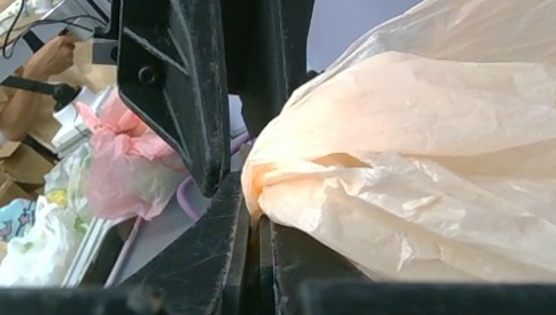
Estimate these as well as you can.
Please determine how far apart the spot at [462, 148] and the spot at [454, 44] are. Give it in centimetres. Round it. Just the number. 4
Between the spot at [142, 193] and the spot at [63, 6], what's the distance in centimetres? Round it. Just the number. 28
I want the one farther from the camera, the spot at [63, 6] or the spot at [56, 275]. spot at [56, 275]
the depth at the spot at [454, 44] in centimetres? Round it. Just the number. 14
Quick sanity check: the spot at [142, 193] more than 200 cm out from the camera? no
